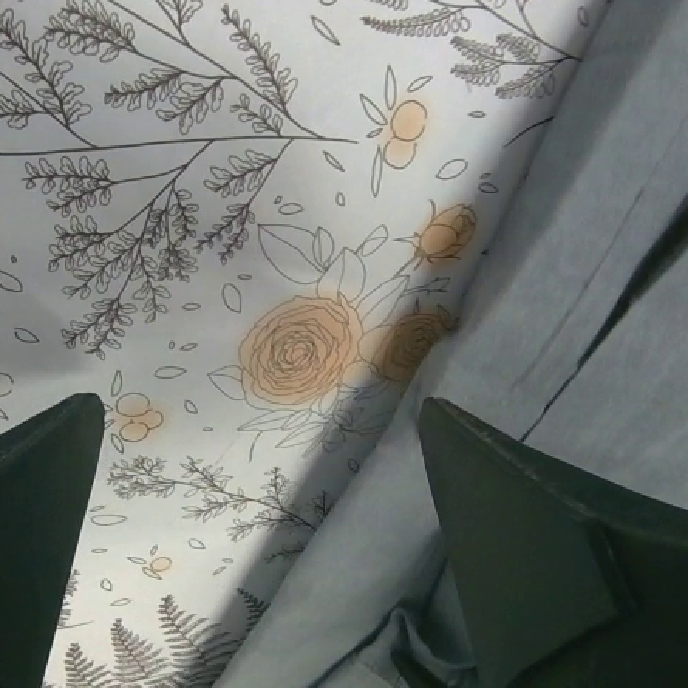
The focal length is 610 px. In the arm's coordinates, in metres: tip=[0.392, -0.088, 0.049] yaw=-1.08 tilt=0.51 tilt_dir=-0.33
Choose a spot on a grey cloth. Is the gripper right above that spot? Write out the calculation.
Grey cloth: at (594, 221)
Spot straight below the gripper: (220, 350)
Error right in the image ≈ 0.105 m
Error up in the image ≈ 0.033 m
Image right, in the arm's axes = (cos(yaw), sin(yaw)) = (cos(-1.08), sin(-1.08)) = (0.471, -0.882)
Image up, in the arm's axes = (-sin(yaw), cos(yaw)) = (0.882, 0.471)
Move = error right × image right + error up × image up = 0.105 × (0.471, -0.882) + 0.033 × (0.882, 0.471) = (0.079, -0.077) m
New position = tip + move = (0.392, -0.088) + (0.079, -0.077) = (0.471, -0.165) m
Distance to move = √(0.079² + (-0.077)²) = 0.110 m
Lined up (within 0.02 m)? 0.110 ≥ 0.02, so no
